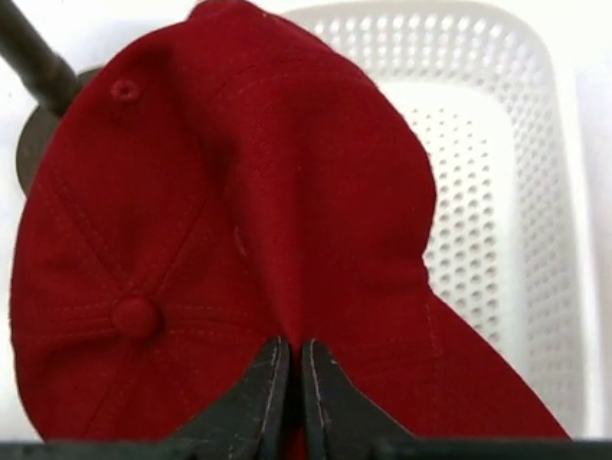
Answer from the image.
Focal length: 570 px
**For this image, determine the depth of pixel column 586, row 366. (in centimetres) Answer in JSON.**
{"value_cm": 29.6}

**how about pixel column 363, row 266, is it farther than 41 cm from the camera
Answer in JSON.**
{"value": false}

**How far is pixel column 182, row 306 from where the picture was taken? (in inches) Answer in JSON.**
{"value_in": 7.5}

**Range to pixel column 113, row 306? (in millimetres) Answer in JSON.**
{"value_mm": 190}

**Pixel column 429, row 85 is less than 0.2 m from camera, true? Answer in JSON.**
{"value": false}

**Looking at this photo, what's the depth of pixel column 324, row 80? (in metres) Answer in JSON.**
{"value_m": 0.171}

